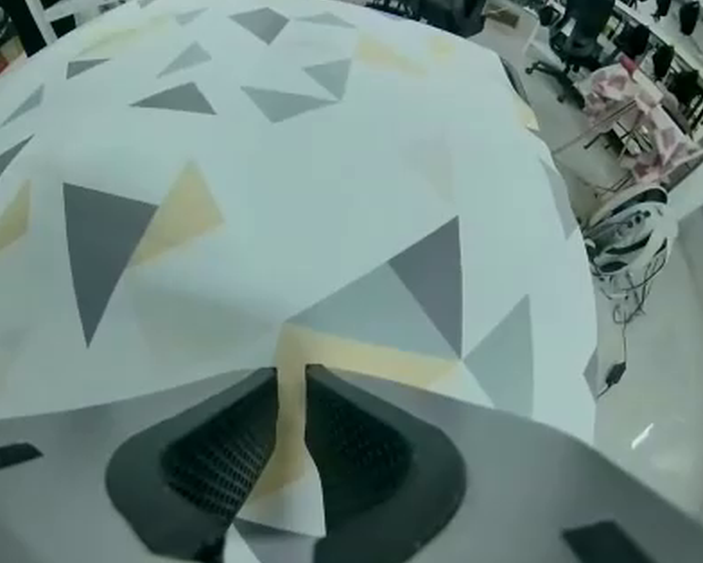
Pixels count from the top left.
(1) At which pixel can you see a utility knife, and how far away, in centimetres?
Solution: I'd need a view that shows the utility knife, and this one doesn't.
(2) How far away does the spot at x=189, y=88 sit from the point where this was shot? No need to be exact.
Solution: 13 centimeters.
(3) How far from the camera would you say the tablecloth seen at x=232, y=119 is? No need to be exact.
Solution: 13 centimeters.
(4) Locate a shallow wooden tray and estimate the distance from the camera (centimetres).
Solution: There isn't a shallow wooden tray in this view.
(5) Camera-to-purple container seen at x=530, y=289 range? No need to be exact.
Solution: This photo doesn't show any purple container.
